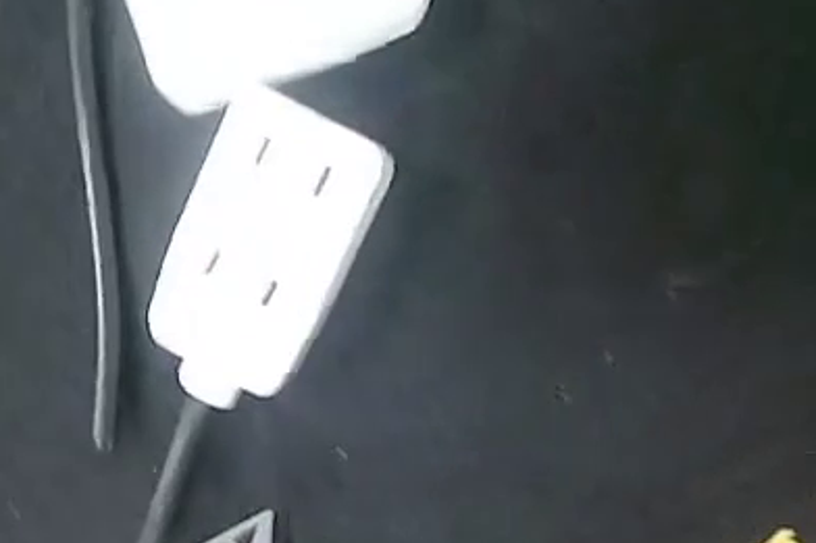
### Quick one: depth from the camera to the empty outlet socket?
16.3 centimetres or so.

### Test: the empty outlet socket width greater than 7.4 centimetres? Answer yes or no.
No

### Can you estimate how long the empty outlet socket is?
around 5.9 centimetres

